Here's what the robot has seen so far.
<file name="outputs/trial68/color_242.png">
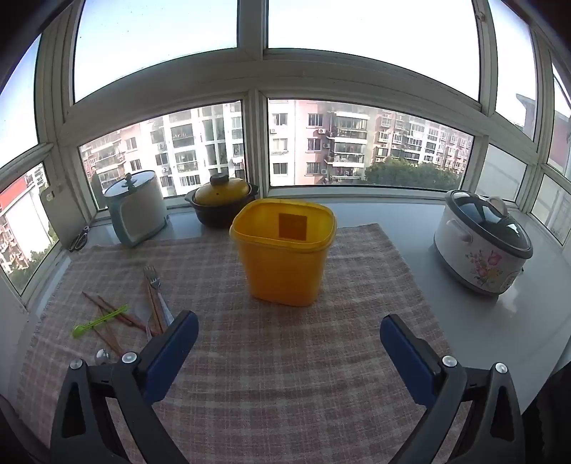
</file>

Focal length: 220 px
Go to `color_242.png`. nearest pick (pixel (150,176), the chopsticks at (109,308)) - The chopsticks at (109,308)
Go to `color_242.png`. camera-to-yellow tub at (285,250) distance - 27.3 cm
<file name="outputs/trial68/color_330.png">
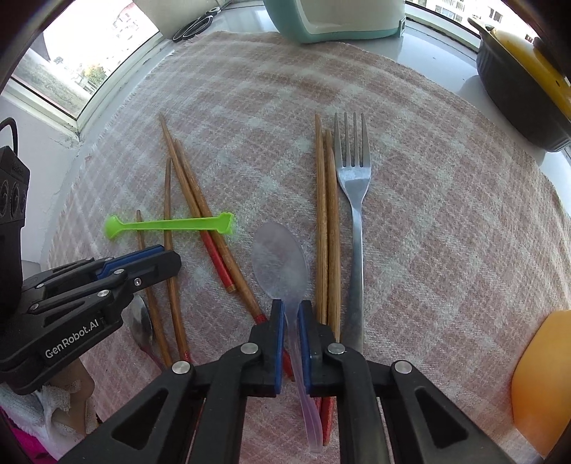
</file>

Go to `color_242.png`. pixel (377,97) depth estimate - 47.0 cm
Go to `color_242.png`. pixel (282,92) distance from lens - 47.0 cm
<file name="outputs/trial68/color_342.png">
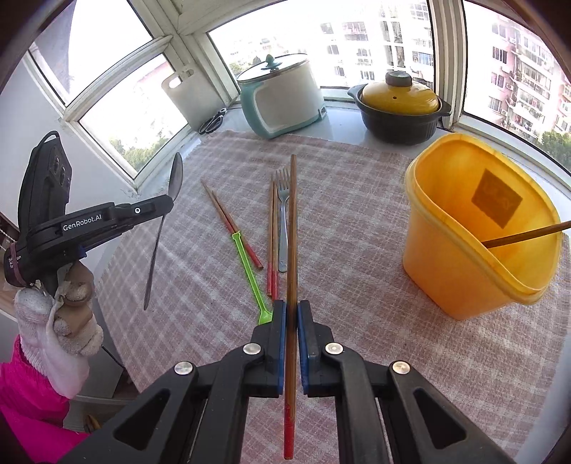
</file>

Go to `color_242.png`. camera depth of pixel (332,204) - 65.6 cm
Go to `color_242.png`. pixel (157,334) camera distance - 30.5 cm
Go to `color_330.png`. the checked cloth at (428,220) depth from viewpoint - 12.0 cm
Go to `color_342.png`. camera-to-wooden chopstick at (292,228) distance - 13.4 cm
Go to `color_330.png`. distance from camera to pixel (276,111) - 15.4 cm
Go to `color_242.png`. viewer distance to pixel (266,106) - 50.5 cm
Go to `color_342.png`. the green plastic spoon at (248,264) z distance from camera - 31.0 cm
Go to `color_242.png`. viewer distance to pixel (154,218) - 51.2 cm
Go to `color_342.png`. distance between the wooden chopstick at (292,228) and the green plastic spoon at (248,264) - 18.9 cm
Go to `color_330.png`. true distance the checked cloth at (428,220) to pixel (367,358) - 9.4 cm
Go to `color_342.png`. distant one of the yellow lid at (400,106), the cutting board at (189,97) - The cutting board
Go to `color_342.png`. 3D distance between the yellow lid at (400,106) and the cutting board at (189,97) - 64.0 cm
